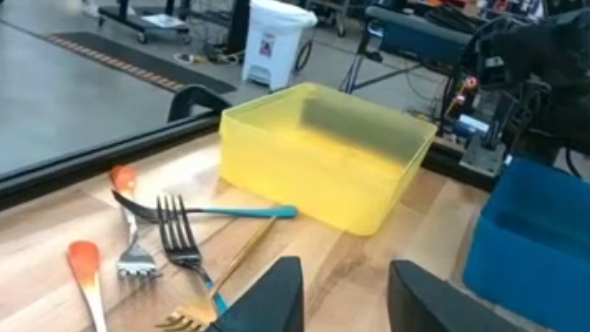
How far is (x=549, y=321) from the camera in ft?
1.414

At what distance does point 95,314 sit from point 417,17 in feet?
3.324

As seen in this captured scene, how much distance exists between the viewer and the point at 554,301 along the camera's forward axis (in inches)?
16.74

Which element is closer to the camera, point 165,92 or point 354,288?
point 354,288

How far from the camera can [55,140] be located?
251.9cm

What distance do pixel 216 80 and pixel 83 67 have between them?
0.949 metres

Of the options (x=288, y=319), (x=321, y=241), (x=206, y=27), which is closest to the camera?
(x=288, y=319)

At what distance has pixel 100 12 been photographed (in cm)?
482.1

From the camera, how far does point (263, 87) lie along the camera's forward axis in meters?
4.359

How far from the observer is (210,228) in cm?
45.2

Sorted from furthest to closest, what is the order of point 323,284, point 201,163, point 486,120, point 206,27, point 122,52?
point 206,27, point 122,52, point 486,120, point 201,163, point 323,284

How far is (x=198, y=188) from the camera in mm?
511

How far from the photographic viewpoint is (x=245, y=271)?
405mm

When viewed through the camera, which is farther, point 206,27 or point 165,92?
point 206,27

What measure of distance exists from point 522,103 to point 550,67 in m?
0.141

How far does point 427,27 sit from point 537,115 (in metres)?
0.532

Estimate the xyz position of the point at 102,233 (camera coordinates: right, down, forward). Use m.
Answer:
(-0.146, 0.051, 0.406)

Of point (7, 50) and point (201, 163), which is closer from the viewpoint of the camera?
point (201, 163)

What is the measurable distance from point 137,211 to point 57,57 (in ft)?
11.866

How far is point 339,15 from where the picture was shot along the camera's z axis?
5.003m

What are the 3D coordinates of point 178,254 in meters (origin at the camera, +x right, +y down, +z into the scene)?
(-0.087, 0.067, 0.402)

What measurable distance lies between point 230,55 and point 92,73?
5.035ft

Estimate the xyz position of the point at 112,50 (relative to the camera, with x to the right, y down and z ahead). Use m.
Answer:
(-1.401, -0.882, 4.158)
